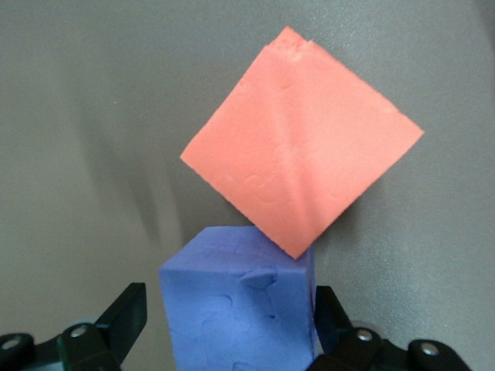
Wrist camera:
Input: How far is the purple block at (240, 297) from where the fingertips are? Tell me briefly.
Output: The Euclidean distance from the gripper fingertips to the purple block at (240, 297) is 5.1 centimetres.
